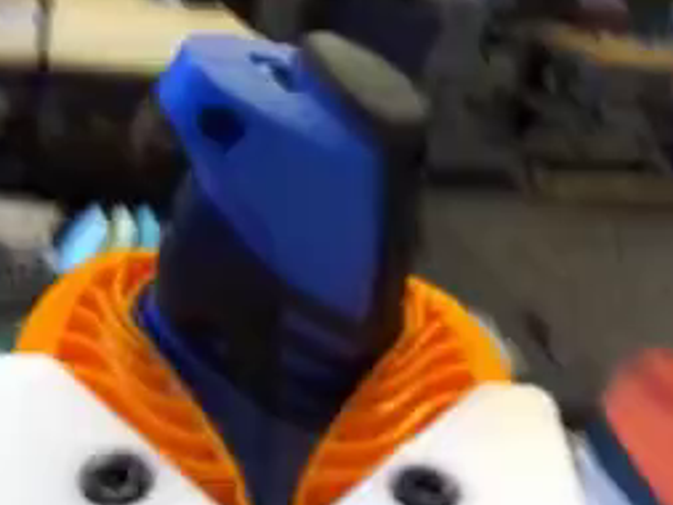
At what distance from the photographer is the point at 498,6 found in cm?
463.6

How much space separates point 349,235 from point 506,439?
0.04m

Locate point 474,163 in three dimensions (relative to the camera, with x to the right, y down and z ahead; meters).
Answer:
(0.642, -0.422, 4.634)

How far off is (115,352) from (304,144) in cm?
4.8

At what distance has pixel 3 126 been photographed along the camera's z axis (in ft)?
8.84

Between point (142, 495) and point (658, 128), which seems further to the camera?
point (658, 128)

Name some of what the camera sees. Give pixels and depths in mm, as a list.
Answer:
- screwdriver (285,232): 165 mm

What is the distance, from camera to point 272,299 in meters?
0.17

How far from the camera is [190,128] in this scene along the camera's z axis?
0.16 m

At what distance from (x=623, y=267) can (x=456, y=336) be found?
4075 mm

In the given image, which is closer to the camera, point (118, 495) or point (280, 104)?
point (118, 495)

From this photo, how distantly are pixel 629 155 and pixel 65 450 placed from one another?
532.8cm

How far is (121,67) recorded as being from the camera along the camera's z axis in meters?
2.22

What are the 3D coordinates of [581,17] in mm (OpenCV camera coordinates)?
(1173, -1141, 4774)

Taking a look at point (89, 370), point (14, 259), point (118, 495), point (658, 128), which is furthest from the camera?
point (658, 128)

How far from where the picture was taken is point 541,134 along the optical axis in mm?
5190

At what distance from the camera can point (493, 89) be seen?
526.7 cm

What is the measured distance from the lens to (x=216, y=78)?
16.1 centimetres
